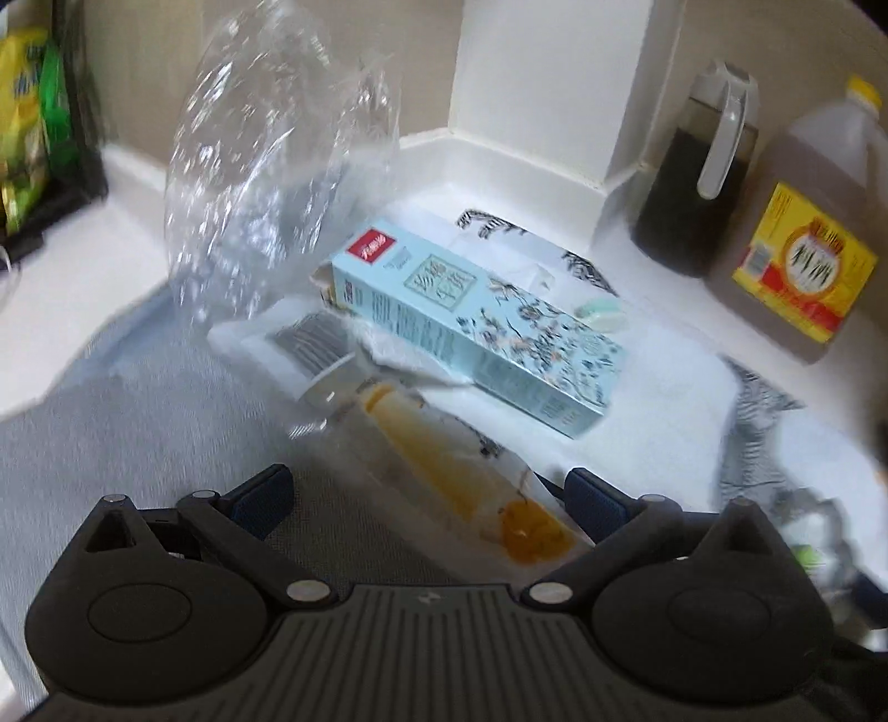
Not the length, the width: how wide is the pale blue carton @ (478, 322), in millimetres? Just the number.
45
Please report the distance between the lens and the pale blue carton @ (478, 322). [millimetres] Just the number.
173
